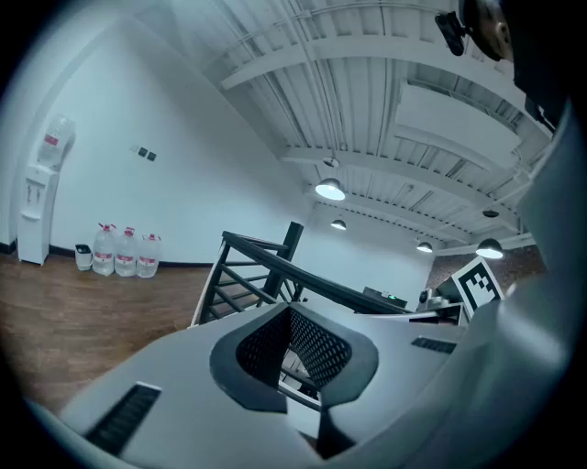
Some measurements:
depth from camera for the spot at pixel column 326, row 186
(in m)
2.045
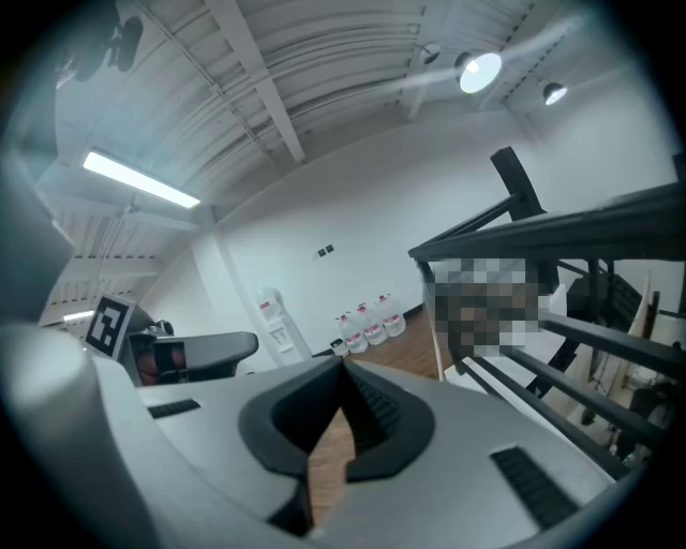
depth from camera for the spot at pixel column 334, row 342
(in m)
2.133
